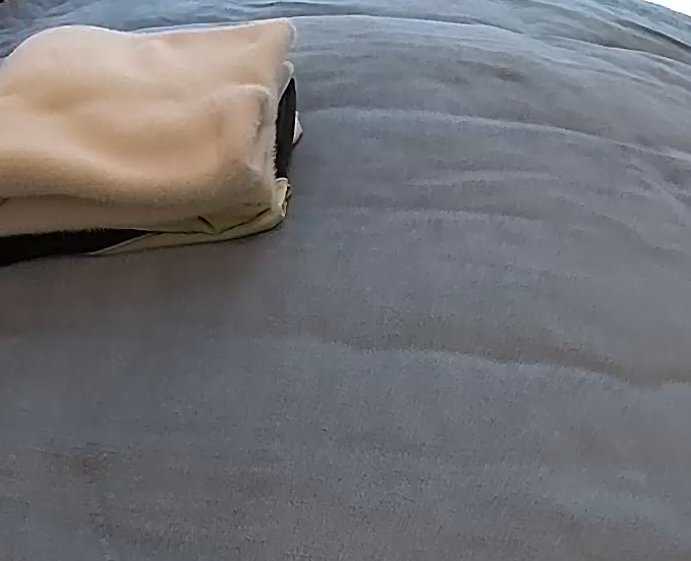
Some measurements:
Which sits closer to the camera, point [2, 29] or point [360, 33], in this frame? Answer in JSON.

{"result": "point [360, 33]"}

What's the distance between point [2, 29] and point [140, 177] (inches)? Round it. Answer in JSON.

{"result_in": 36}

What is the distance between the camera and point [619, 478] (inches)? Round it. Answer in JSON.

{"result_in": 12}

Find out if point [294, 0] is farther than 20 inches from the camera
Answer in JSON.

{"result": true}

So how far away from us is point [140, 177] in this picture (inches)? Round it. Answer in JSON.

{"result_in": 17}

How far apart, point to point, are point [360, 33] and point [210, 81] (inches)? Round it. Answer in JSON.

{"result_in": 15}

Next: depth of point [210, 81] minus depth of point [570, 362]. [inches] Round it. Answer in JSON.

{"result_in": 5}

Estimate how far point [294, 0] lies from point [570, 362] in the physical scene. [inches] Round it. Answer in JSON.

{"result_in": 32}

